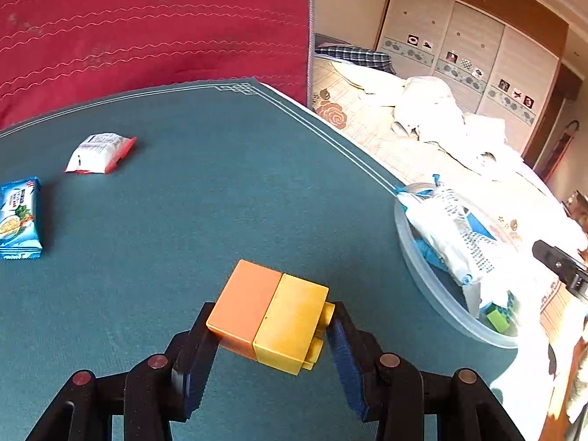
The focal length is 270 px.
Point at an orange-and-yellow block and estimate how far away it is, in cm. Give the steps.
Location: (270, 317)
Endpoints: (218, 298), (323, 335)
Size in pixels = √((323 - 218)² + (335 - 298)²) = 111 px
True size ≈ 4.4 cm
Distance = focal length × true size / size in pixels = 270 × 4.4 / 111 = 10.7 cm
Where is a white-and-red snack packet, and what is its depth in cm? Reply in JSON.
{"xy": [98, 153], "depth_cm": 23.3}
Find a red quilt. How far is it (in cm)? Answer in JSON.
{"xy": [86, 45], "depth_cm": 34.2}
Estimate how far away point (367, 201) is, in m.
0.31
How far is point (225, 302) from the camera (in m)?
0.10
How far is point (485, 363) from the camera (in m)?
0.18
